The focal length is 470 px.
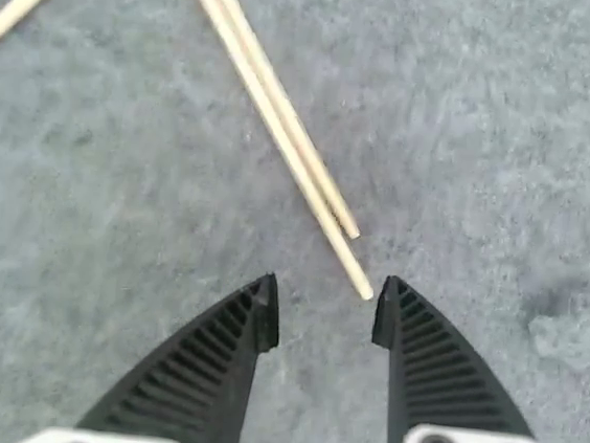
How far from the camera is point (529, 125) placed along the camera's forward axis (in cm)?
25.0

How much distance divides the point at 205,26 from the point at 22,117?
0.08 metres

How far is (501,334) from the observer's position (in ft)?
0.78

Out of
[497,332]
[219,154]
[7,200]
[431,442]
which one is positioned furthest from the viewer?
[497,332]

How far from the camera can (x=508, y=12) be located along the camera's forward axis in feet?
0.82

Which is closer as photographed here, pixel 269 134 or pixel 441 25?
pixel 269 134

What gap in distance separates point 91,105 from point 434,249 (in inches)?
6.40

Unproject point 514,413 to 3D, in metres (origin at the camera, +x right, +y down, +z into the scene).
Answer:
(0.039, 0.034, 0.086)

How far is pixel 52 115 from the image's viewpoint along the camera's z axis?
180 mm

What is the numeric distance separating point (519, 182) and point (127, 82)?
19.5cm

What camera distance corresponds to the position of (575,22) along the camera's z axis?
10.41 inches

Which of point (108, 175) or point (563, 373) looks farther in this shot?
point (563, 373)

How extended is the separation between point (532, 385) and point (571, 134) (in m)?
0.14

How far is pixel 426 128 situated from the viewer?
231mm

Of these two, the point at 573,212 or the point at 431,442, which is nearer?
the point at 431,442

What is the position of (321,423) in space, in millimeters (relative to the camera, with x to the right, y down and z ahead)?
(11, 85, 204)

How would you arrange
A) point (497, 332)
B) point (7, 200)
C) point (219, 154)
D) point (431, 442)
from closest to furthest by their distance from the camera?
point (431, 442)
point (7, 200)
point (219, 154)
point (497, 332)

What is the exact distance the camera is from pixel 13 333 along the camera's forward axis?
0.17 meters

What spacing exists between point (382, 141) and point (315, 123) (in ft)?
0.11

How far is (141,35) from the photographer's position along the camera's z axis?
0.19m

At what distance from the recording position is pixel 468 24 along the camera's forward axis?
24.2cm

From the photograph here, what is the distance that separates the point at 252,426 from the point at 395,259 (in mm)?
95

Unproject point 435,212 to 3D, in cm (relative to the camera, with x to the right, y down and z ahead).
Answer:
(6.8, -0.5, 22.9)
